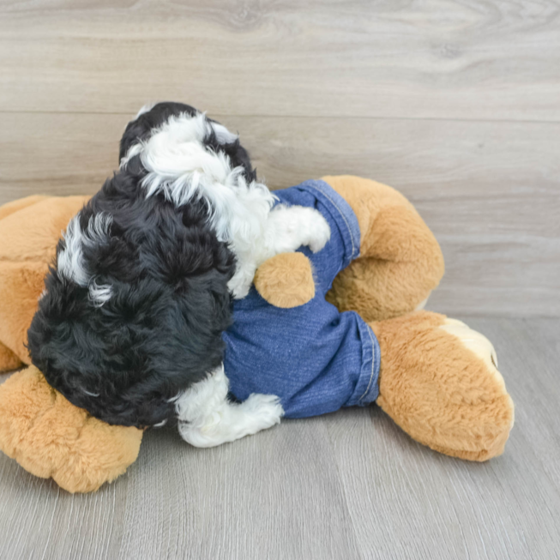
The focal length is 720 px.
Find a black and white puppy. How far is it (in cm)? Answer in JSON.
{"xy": [165, 280], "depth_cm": 56.4}
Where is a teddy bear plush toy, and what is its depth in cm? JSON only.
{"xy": [276, 330], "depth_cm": 66.7}
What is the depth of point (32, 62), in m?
0.766
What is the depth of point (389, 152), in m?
0.788
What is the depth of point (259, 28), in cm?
73.4
